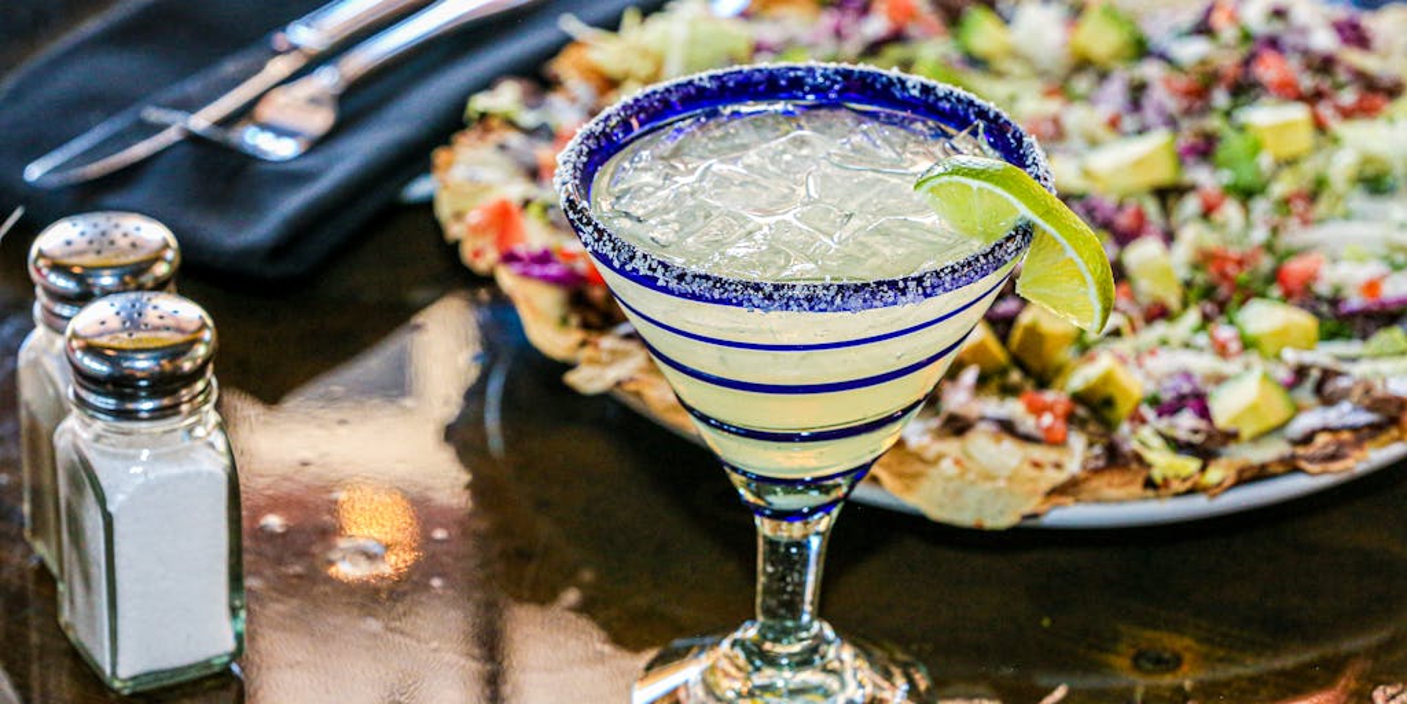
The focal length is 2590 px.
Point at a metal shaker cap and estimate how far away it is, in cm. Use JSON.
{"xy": [99, 260], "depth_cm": 68.2}
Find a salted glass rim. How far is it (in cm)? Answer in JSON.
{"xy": [786, 90], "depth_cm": 66.3}
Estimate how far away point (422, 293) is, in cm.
82.8
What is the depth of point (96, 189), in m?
0.869
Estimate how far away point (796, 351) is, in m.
0.579
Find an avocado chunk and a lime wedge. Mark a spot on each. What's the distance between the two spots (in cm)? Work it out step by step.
Avocado chunk: at (1134, 164), depth ≈ 89.2 cm
Lime wedge: at (1053, 248), depth ≈ 59.3 cm
Gap across the image ≈ 8.0 cm
Depth gap = 89.2 − 59.3 = 29.9 cm
Total distance = √(gap across the image² + depth gap²) = √(8.0² + 29.9²) = 31.0 cm
